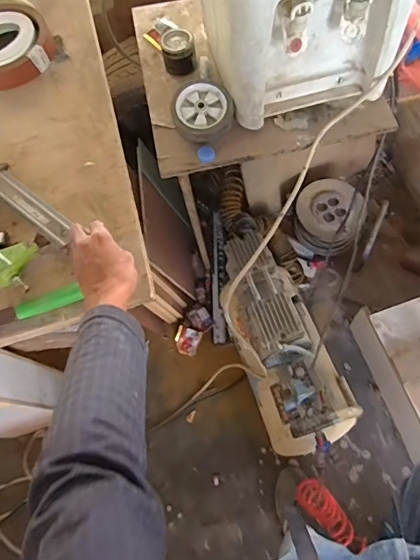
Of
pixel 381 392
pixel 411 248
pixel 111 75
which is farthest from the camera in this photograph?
pixel 411 248

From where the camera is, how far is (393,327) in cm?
121.7

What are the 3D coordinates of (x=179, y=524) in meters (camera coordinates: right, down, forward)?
(-0.076, 0.636, 1.312)

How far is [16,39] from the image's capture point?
80.6 centimetres

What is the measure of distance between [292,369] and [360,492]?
50.5 centimetres

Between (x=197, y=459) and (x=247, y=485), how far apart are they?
0.155m

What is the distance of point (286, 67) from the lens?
2.574 ft

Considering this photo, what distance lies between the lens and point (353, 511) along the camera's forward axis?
1.268 m

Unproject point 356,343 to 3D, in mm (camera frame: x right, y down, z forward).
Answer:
(462, 192, 1424)

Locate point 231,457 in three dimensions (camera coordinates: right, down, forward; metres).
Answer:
(0.066, 0.493, 1.366)

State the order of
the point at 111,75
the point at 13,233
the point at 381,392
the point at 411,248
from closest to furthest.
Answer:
1. the point at 13,233
2. the point at 111,75
3. the point at 381,392
4. the point at 411,248

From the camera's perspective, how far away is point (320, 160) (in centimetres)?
152.3

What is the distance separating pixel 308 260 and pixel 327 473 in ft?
2.029

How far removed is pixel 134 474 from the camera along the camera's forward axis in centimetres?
37.6

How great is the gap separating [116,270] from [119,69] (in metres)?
0.851

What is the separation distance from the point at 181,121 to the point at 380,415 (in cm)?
102.0

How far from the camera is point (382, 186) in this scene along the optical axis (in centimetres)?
156.7

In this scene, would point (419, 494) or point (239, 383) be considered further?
point (239, 383)

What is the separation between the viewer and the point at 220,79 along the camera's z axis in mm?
887

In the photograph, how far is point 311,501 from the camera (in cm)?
111.8

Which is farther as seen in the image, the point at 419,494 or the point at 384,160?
the point at 384,160

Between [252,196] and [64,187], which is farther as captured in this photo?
[252,196]

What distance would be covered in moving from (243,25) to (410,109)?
950 millimetres
